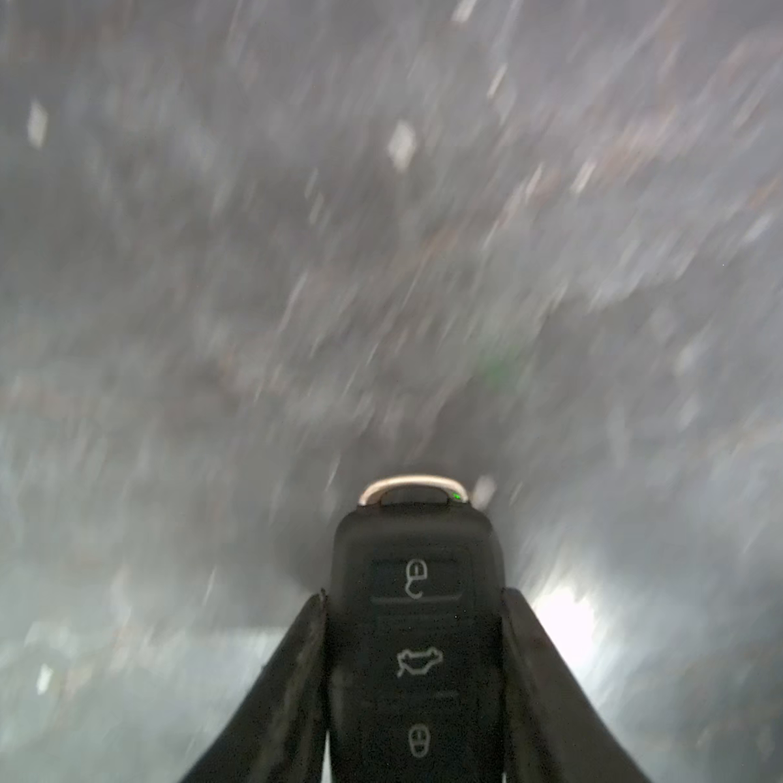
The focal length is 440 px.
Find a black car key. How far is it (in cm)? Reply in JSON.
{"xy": [417, 552], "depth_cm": 7.8}
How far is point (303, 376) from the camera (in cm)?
9.1
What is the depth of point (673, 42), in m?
0.080
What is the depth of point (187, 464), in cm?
9.5
